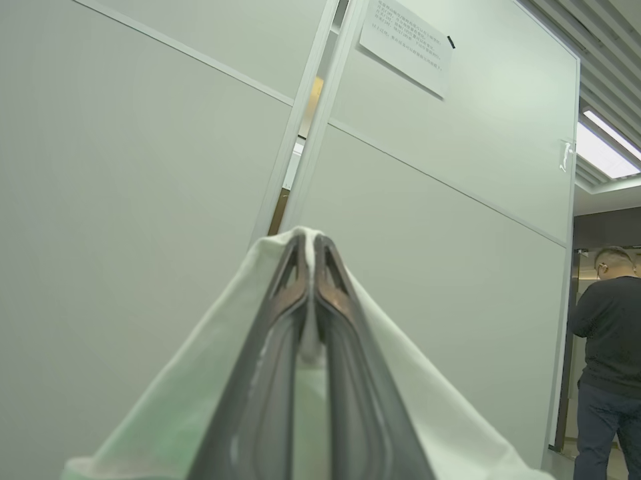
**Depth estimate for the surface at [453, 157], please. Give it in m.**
It's about 0.93 m away.

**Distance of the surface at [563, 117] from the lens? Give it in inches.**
Somewhere near 47 in.

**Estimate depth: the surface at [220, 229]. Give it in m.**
It's about 0.64 m away.

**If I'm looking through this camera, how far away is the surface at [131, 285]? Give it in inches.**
Around 22 in.

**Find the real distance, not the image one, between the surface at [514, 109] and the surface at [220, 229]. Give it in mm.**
Somewhere around 1009 mm.

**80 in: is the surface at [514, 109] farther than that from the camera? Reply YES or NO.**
NO

